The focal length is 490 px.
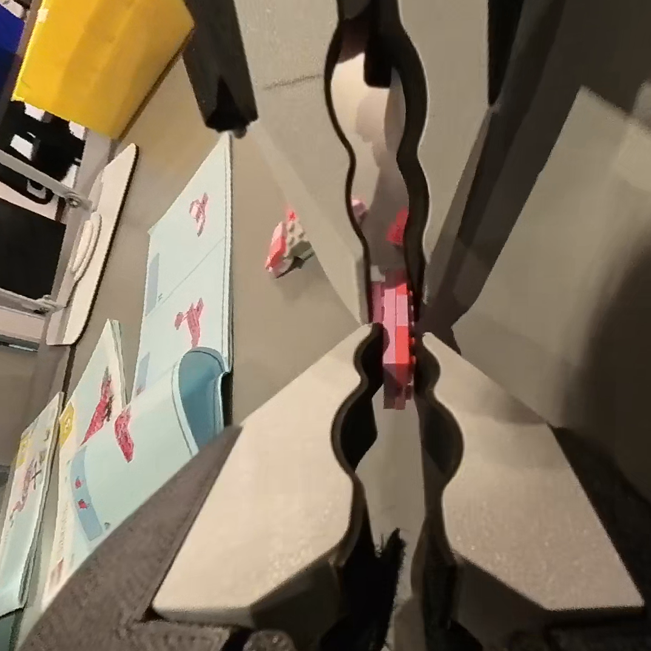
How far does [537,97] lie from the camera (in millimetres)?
166

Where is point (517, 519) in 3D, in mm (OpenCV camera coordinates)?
(30, 31, 70)

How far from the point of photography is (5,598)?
1.476 feet

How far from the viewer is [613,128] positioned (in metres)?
0.138

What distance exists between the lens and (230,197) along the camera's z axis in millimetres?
344

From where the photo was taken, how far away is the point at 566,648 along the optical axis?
0.170 feet

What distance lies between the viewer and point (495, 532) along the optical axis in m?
0.068

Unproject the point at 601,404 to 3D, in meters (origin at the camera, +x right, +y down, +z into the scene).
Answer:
(0.071, 0.020, 0.114)

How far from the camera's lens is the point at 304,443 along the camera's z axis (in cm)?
9.1

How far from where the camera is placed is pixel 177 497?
82 mm

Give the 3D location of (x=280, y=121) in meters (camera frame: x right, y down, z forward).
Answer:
(-0.010, -0.051, 0.136)

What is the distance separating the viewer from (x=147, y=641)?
0.198ft
